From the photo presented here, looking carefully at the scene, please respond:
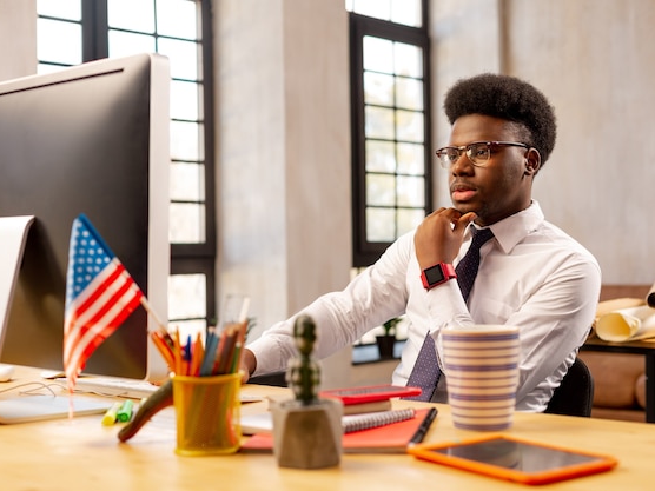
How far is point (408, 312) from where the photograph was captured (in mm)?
2166

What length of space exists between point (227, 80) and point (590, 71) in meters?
2.41

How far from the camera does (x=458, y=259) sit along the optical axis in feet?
7.00

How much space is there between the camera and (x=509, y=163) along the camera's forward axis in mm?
2107

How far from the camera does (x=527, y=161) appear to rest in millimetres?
2192

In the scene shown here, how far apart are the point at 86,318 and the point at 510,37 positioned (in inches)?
212

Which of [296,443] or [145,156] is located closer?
[296,443]

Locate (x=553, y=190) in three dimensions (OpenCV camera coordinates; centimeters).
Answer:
(146, -36, 594)

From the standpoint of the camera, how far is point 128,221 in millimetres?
1254

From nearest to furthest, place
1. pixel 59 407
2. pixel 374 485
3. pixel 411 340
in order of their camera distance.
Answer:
1. pixel 374 485
2. pixel 59 407
3. pixel 411 340

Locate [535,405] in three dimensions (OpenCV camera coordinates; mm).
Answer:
(422, 325, 1868)

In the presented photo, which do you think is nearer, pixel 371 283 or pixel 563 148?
pixel 371 283

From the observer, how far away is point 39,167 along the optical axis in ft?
4.52

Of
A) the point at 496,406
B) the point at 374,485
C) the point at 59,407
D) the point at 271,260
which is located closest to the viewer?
the point at 374,485

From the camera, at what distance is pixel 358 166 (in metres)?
5.43

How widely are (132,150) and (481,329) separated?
1.72 feet

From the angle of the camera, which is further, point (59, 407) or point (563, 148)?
point (563, 148)

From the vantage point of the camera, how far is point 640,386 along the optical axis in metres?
4.27

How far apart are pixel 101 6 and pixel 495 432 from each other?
12.0 feet

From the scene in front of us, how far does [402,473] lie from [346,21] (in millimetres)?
4166

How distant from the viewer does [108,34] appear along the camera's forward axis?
4.36 meters

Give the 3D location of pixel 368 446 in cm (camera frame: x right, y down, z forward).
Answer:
(5, 24, 108)

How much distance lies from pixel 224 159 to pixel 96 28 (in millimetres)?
897
